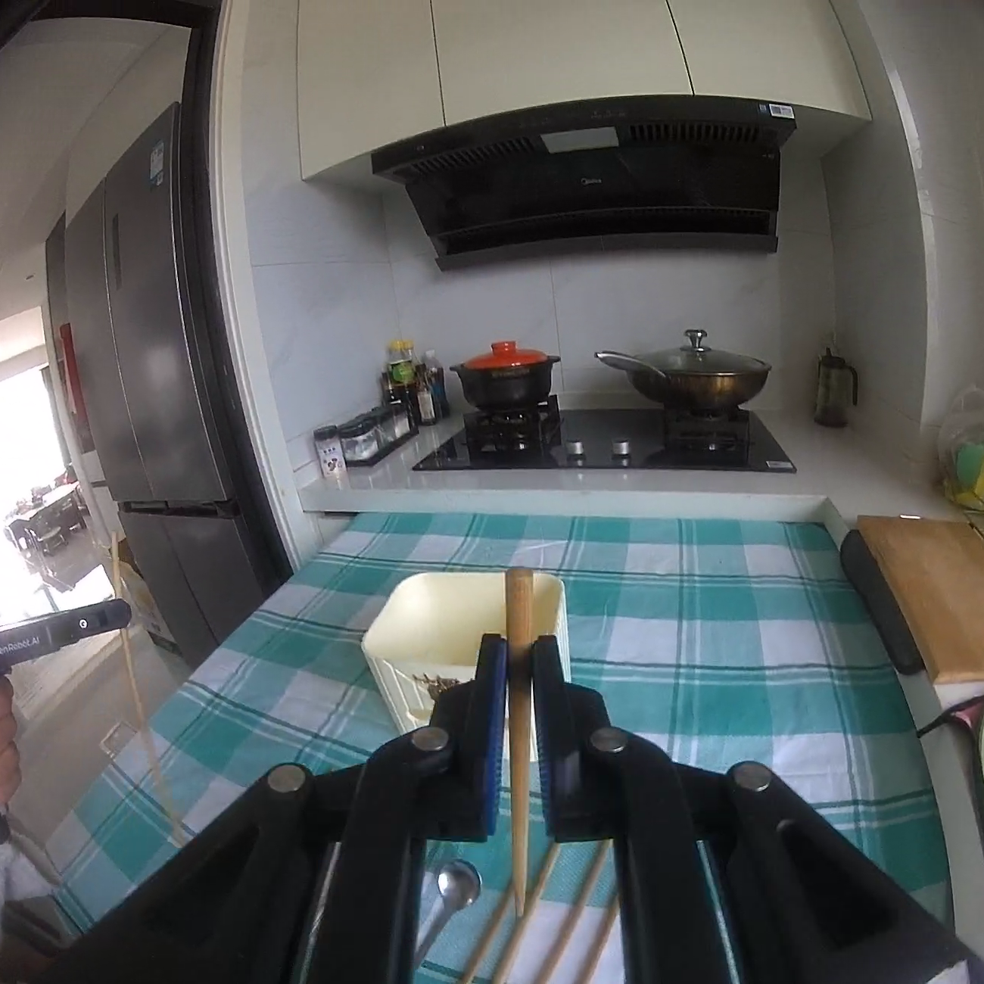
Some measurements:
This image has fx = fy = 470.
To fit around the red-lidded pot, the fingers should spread 8.2 inches.
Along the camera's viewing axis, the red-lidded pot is 37.9 inches out.
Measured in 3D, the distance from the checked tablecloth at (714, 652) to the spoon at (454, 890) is 14.3 inches.
